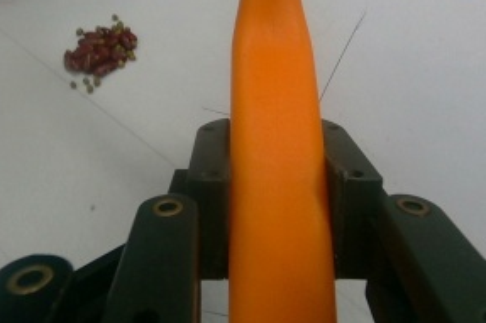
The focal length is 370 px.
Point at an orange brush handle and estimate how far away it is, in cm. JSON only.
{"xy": [281, 276], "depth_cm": 7.4}
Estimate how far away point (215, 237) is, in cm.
7.9
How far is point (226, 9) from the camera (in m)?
0.298
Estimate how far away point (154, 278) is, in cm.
5.3
